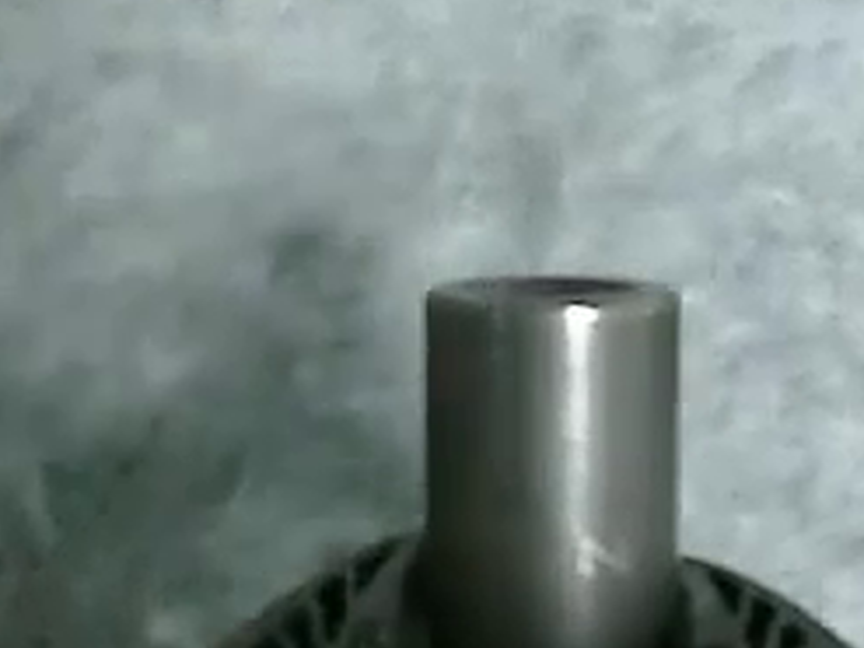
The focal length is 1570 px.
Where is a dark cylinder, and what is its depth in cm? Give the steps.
Location: (547, 586)
Edge pixels: (425, 537), (673, 537)
Size in pixels = 673 - 425 = 248 px
Real size: about 1.8 cm
Distance = focal length * real size / size in pixels = 1570 * 1.8 / 248 = 11.4 cm
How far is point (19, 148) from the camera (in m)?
0.179
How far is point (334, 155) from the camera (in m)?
0.183
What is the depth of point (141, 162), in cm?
18.0
